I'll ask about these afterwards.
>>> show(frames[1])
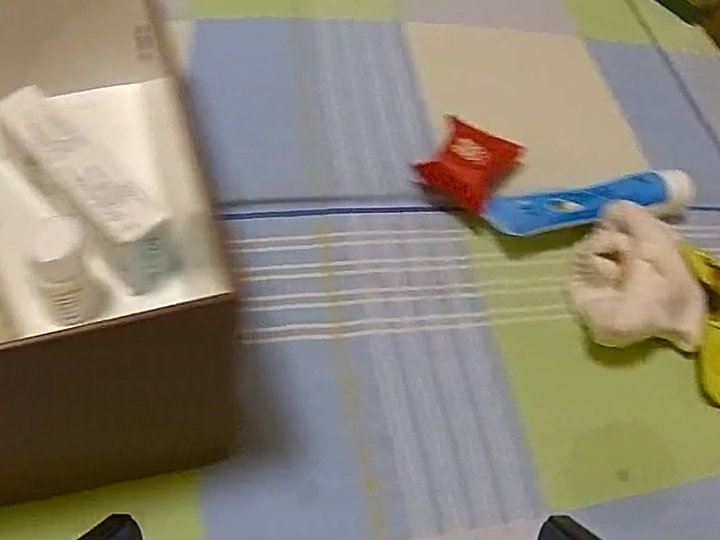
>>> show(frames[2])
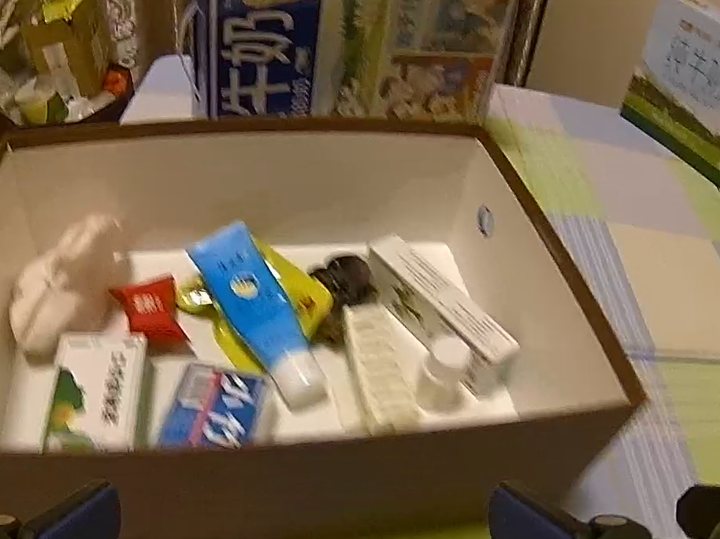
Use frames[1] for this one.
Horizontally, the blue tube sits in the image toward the right.
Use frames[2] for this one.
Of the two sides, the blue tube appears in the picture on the left.
